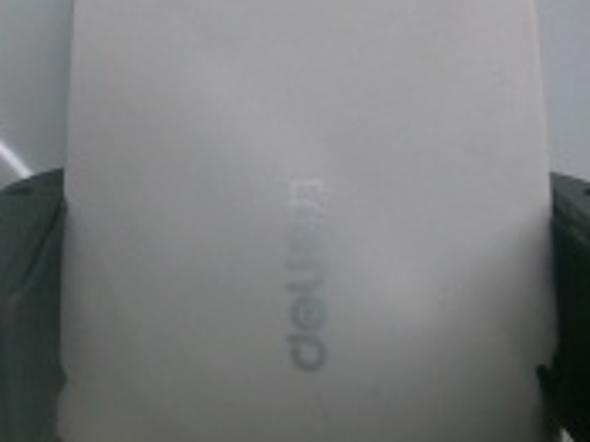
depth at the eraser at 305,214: 8.9 centimeters
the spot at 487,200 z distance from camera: 9.2 centimeters
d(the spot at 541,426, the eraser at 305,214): 3.7 centimeters
